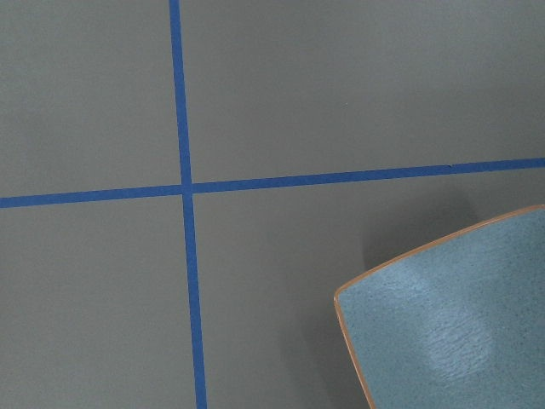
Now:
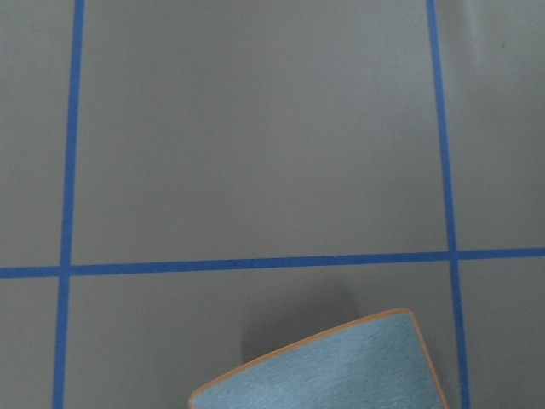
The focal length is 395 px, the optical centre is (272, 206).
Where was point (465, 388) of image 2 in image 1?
out of view
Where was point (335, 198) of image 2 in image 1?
[448, 105]
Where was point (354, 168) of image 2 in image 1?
[466, 72]
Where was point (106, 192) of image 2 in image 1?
[218, 110]
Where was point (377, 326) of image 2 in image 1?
[513, 224]
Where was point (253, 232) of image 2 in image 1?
[366, 143]
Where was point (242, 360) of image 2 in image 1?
[364, 269]
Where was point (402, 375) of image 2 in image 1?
[538, 272]
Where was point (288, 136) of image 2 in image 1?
[395, 43]
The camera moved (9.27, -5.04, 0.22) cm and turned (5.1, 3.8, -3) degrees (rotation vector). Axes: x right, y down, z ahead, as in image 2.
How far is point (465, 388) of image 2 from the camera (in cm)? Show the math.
Same point in image 1: out of view, so can't triangulate
Depth by eye ≈ 42.2 cm
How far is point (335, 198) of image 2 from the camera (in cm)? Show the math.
Same point in image 1: (448, 105)
Lens distortion: small
With the camera's turn undone = (448, 105) rotated by (-5.1, -3.8, 3) degrees = (419, 152)
Disparity in x = 419 − 335 = 84 px
Pixels from centre = 419 − 272 = 147 px
Depth = (focal length × move right − pixels from centre × move ahead) ÷ disparity = (395 × 9.27 − 147 × 0.22) ÷ 84 = (3661.65 − 32.34) ÷ 84 = 3629.31 ÷ 84 = 43.2 cm
